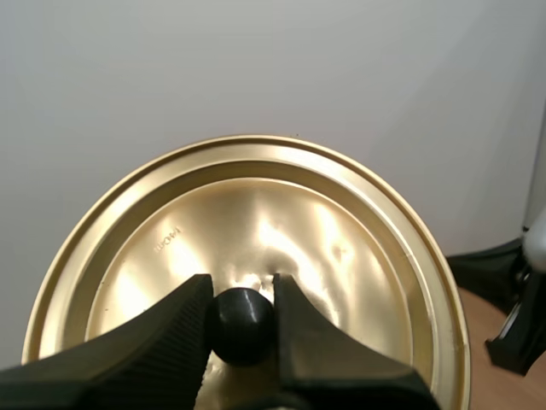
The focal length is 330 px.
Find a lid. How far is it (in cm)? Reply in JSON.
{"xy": [241, 209], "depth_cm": 16.0}
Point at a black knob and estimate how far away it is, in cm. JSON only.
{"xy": [240, 319], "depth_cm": 11.4}
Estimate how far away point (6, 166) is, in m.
0.299
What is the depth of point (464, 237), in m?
0.655
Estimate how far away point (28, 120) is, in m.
0.294
